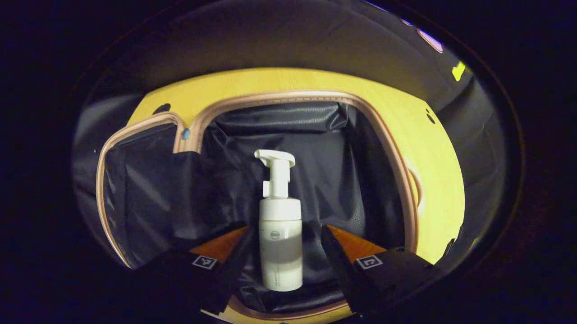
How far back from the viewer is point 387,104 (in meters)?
0.308

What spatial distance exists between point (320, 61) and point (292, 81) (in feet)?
0.302

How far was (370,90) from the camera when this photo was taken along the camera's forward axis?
31.0 cm

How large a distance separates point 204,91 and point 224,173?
229 millimetres

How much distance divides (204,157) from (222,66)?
0.917 feet

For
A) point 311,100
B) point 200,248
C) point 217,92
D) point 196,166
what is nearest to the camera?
point 200,248

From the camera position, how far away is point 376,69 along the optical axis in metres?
0.248

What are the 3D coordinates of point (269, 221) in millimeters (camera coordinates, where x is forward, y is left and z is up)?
(115, 19, -54)

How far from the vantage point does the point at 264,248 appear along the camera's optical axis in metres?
0.109

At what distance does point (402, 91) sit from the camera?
0.358 meters

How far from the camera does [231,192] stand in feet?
0.523

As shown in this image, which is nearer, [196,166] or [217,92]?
[196,166]

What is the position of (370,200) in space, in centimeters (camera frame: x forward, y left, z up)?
(17.4, -10.8, -5.6)

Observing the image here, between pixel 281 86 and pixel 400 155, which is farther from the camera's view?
pixel 281 86

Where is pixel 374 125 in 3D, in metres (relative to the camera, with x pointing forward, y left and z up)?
(0.164, -0.108, 0.059)

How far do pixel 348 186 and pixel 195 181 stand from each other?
0.186 meters

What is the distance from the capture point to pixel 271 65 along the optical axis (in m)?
0.263

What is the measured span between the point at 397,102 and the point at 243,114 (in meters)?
0.450

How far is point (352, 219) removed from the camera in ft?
0.581

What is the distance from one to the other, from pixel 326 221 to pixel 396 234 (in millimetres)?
97

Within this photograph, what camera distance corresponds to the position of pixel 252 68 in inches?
10.58

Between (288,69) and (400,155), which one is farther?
(288,69)

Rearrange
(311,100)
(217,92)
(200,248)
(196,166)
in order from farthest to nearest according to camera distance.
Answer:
(217,92) > (311,100) > (196,166) > (200,248)
